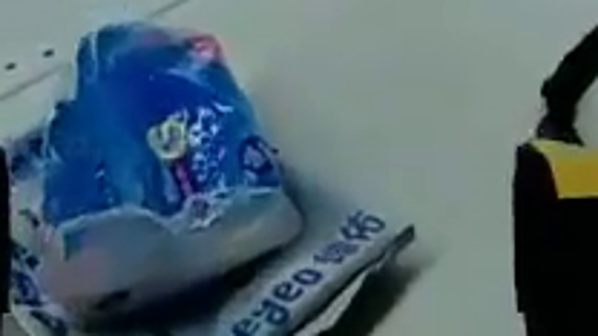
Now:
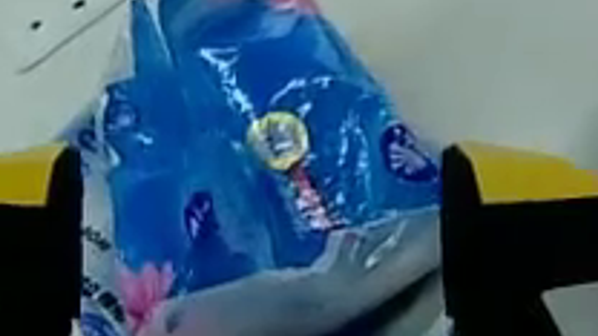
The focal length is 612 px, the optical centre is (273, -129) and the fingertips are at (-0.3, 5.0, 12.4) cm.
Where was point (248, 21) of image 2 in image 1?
[167, 60]
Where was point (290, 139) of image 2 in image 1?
[177, 140]
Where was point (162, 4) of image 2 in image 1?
[99, 38]
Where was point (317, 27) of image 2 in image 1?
[220, 71]
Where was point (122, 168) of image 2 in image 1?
[58, 162]
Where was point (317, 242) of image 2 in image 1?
[178, 205]
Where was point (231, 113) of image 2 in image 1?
[138, 121]
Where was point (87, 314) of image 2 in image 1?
[14, 274]
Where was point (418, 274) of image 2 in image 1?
[259, 250]
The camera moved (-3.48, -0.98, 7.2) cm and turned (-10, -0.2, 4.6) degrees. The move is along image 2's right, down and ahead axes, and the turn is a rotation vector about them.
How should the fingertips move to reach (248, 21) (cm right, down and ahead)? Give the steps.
Match in image 1: (167, 60)
Lens distortion: too large to triangulate
Depth by eye ≈ 21.5 cm
Right of the camera = (x - centre x) * depth / focal length = (248 - 273) * 21.5 / 612 = -0.9 cm
Down from the camera = (y - centre y) * depth / focal length = (21 - (-129)) * 21.5 / 612 = 5.3 cm
Offset = (right, down, depth) - fingertips = (-0.9, 5.3, 21.5) - (-0.3, 5.0, 12.4) = (-0.6, 0.3, 9.1) cm
Would the fingertips close on that exact spot? no
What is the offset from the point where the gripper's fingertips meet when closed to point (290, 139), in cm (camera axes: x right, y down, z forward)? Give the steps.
Match in image 1: (177, 140)
Lens distortion: too large to triangulate
Depth by eye ≈ 16.8 cm
Right of the camera ≈ 0.5 cm
Down from the camera ≈ 7.9 cm
Offset = (right, down, depth) - fingertips = (0.5, 7.9, 16.8) - (-0.3, 5.0, 12.4) = (0.8, 2.9, 4.4) cm
Would the fingertips close on that exact spot? no
